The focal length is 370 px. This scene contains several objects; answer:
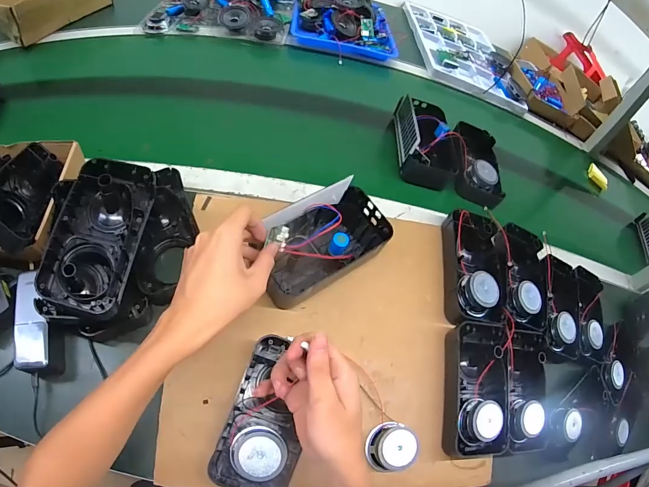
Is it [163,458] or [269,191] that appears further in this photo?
[269,191]

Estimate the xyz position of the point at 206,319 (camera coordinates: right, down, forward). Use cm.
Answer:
(-9.6, 6.2, 28.4)

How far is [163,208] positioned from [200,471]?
1.154 feet

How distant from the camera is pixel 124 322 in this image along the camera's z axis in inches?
14.95

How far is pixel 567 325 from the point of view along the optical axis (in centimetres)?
51.2

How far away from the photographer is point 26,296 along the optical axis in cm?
33.2

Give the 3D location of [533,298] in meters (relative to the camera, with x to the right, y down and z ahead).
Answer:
(0.336, 0.076, 0.511)

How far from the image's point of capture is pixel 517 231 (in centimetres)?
58.9

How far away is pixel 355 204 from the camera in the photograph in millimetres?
508

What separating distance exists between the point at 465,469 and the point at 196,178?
573mm

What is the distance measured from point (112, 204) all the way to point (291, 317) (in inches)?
10.22

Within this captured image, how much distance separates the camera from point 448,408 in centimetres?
42.8

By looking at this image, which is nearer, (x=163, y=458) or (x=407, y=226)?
(x=163, y=458)

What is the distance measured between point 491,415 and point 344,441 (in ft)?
0.817

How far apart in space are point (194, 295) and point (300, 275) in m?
0.210

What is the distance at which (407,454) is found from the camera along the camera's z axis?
0.371 metres

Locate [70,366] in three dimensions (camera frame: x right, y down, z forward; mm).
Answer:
(-323, 153, 368)

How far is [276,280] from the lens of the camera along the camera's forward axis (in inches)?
18.18

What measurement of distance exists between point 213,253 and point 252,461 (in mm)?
216

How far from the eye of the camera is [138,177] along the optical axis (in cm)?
39.6
